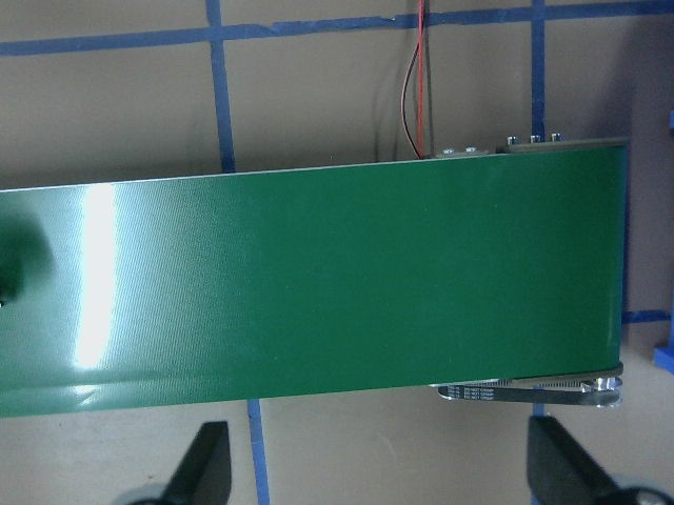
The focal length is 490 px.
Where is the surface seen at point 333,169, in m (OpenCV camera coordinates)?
(-0.004, -0.051, 0.304)

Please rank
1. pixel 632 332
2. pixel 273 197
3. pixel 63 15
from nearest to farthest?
pixel 273 197
pixel 63 15
pixel 632 332

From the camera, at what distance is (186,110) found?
363 millimetres

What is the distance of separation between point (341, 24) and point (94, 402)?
1.030ft

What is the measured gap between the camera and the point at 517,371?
32.9 centimetres

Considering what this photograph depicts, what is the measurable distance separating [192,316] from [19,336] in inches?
4.45

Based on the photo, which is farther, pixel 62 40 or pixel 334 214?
pixel 62 40

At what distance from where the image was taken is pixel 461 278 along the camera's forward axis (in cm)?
31.9

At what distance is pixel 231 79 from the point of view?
36.1 centimetres

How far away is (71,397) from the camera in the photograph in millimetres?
323

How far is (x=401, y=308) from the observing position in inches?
12.64

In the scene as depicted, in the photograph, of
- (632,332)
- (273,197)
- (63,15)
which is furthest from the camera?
(632,332)

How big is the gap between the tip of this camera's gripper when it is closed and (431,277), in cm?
17.0

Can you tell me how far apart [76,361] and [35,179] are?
14.7 centimetres

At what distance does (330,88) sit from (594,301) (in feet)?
0.78

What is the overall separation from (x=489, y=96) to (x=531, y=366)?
19.9cm

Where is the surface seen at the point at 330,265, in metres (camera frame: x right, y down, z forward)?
(-0.006, 0.008, 0.315)

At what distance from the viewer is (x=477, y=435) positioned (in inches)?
16.39

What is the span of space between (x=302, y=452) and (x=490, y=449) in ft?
0.53

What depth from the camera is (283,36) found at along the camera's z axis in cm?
35.7

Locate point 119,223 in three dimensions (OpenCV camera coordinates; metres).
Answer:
(-0.138, -0.018, 0.307)

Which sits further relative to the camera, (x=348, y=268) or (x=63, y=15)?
(x=63, y=15)

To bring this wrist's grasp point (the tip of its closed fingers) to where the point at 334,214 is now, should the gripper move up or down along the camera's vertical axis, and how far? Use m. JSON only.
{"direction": "up", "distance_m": 0.082}

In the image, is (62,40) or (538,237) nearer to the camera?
(538,237)

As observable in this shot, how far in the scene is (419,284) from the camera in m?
0.32

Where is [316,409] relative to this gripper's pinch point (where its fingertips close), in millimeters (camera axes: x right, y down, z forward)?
(-31, 74, 248)

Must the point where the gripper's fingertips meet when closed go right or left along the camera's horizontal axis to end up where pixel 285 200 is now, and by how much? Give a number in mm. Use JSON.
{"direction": "left", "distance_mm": 45}
